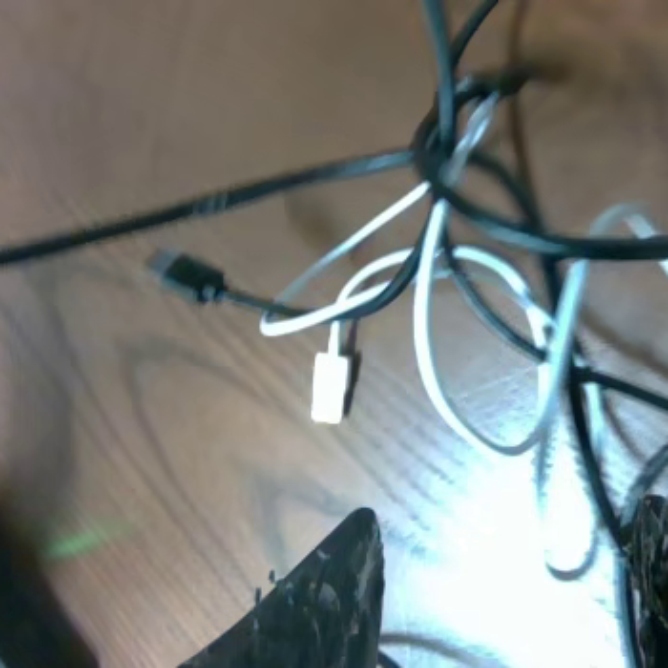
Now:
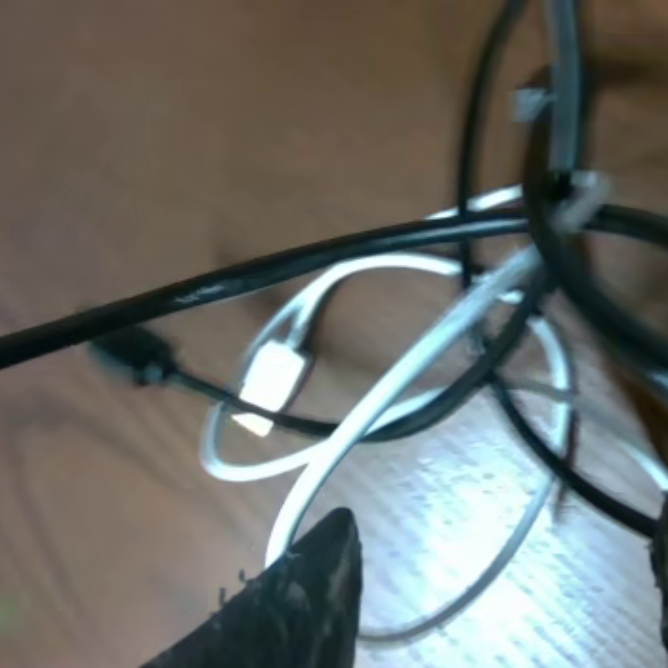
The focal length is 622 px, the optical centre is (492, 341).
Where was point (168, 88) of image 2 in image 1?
[243, 104]
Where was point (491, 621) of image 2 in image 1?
[477, 460]
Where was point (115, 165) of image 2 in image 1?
[205, 162]
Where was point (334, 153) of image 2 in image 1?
[361, 141]
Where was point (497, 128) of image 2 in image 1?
[470, 114]
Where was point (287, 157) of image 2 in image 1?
[328, 146]
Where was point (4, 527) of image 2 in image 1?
[125, 441]
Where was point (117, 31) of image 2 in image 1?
[206, 67]
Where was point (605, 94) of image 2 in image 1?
[540, 85]
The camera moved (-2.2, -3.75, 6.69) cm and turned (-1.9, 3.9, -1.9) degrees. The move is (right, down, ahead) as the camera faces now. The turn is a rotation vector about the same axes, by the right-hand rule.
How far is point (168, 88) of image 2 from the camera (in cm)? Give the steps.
Same point in image 1: (243, 104)
Lens distortion: small
Corrected for the turn = (243, 104) rotated by (1.9, -3.9, 1.9) degrees = (197, 63)
Parallax in x = 197 − 168 = 29 px
Pixels from centre = 197 − 492 = -295 px
Depth = (focal length × move right − pixels from centre × move ahead) ÷ parallax = (622 × (-2.2) − (-295) × 6.69) ÷ 29 = (-1368.4 − (-1973.55)) ÷ 29 = 605.15 ÷ 29 = 20.9 cm
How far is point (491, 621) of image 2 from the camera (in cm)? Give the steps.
Same point in image 1: (477, 460)
Lens distortion: small
Corrected for the turn = (477, 460) rotated by (1.9, -3.9, 1.9) degrees = (431, 438)
Parallax in y = 438 − 621 = -183 px
Pixels from centre = 438 − 341 = 97 px
Depth = (focal length × move down − pixels from centre × move ahead) ÷ parallax = (622 × (-3.75) − 97 × 6.69) ÷ (-183) = (-2332.5 − 648.93) ÷ (-183) = -2981.43 ÷ (-183) = 16.3 cm
